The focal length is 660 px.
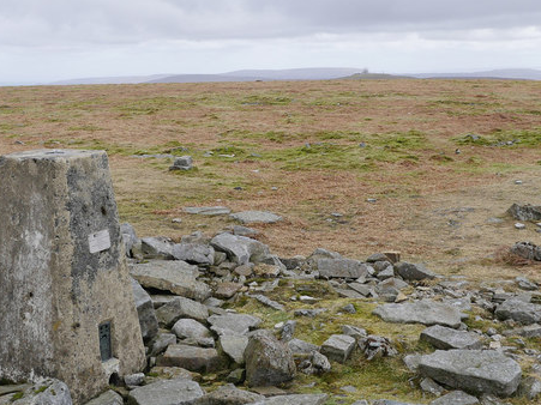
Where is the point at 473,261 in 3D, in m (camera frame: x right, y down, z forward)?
(3.36, 0.95, 11.32)

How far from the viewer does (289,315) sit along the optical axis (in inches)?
338

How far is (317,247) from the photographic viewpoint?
39.8 ft

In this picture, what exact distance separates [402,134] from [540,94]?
24.3 meters

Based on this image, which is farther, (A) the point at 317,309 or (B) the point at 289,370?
(A) the point at 317,309

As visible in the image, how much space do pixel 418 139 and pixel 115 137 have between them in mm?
12439

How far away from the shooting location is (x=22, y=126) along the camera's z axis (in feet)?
107

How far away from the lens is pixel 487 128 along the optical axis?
97.8 ft

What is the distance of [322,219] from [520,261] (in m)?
4.53

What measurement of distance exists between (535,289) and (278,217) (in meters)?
5.97

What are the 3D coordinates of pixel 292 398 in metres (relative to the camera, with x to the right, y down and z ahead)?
(0.19, 1.75, 6.27)

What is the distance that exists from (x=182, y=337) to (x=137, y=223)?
5.86m

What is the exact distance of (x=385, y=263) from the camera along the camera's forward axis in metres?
10.8

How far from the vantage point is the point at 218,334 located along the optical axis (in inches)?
301

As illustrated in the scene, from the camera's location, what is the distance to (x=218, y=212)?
14344 millimetres

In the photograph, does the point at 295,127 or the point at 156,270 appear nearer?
the point at 156,270

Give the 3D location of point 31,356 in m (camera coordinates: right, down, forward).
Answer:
(-2.22, 1.41, 6.32)

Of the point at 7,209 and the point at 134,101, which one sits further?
the point at 134,101

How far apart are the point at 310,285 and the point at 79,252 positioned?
4.22 meters

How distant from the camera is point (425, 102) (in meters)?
41.3

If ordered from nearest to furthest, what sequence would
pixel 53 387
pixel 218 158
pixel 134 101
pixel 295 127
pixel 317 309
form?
pixel 53 387
pixel 317 309
pixel 218 158
pixel 295 127
pixel 134 101

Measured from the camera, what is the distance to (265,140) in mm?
26949

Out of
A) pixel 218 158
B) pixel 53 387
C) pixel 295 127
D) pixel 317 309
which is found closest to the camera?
pixel 53 387
